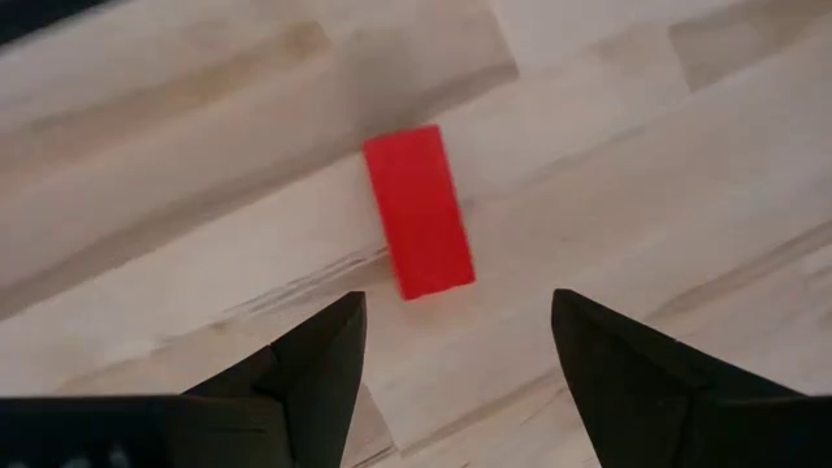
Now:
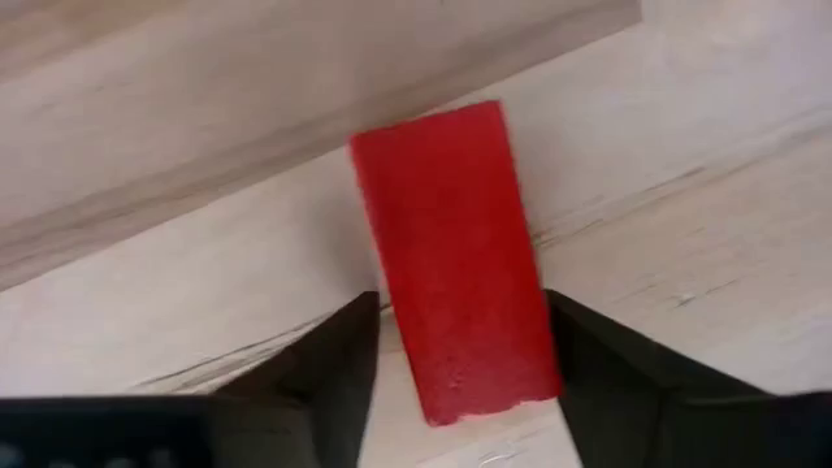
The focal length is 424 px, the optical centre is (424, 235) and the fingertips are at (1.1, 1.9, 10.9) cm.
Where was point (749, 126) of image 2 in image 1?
[589, 132]
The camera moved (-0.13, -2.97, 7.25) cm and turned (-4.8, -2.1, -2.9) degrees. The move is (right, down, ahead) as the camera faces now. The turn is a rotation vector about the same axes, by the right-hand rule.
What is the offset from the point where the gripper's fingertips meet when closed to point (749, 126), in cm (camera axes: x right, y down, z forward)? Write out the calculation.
Same point in image 1: (589, 132)
Lens distortion: small
Corrected for the turn = (589, 132) rotated by (4.8, 2.1, 2.9) degrees = (618, 101)
Shift in x = 618 − 749 = -131 px
Pixels from centre = 618 − 424 = 194 px
Depth = (focal length × move right − pixels from centre × move ahead) ÷ shift = (424 × (-0.13) − 194 × 7.25) ÷ (-131) = (-55.12 − 1406.5) ÷ (-131) = -1461.62 ÷ (-131) = 11.2 cm
Right of the camera = (x − centre x) × depth ÷ focal length = (749 − 424) × 11.2 ÷ 424 = 8.6 cm
Down from the camera = (y − centre y) × depth ÷ focal length = (126 − 235) × 11.2 ÷ 424 = -2.9 cm
From the fingertips = (right, down, depth) − fingertips = (8.6, -2.9, 11.2) − (1.1, 1.9, 10.9) = (7.5, -4.8, 0.3) cm
Would closing now pinch that exact spot? no
